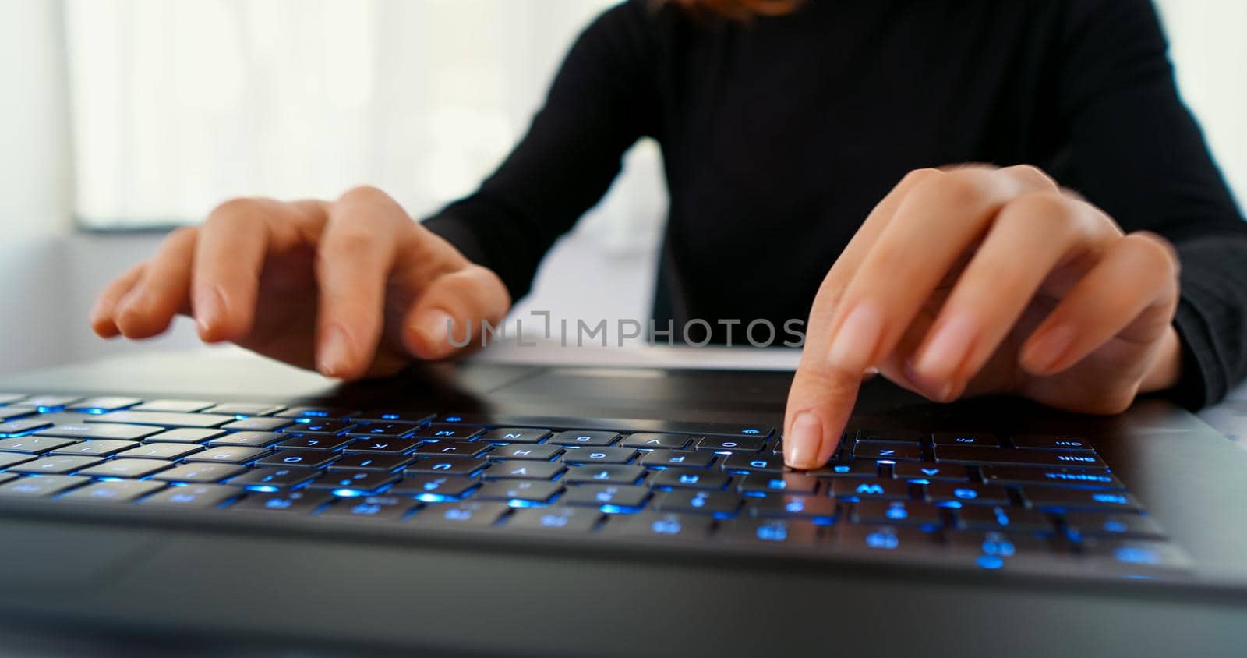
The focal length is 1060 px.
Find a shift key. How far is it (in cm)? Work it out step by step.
Position in the image: (1016, 458)
Edges: (935, 454), (1107, 465)
Size in the image = sqrt((1107 - 935)^2 + (465 - 454)^2) = 172 px
True size ≈ 3.6 cm
Distance = focal length * true size / size in the image = 1060 * 3.6 / 172 = 22.2 cm
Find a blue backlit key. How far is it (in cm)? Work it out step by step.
Position in the image: (660, 525)
Edges: (606, 525), (710, 526)
Size in the image = sqrt((710 - 606)^2 + (526 - 525)^2) = 104 px
True size ≈ 1.8 cm
Distance = focal length * true size / size in the image = 1060 * 1.8 / 104 = 18.3 cm
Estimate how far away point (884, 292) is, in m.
0.223
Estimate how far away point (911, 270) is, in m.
0.227
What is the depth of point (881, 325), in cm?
22.2
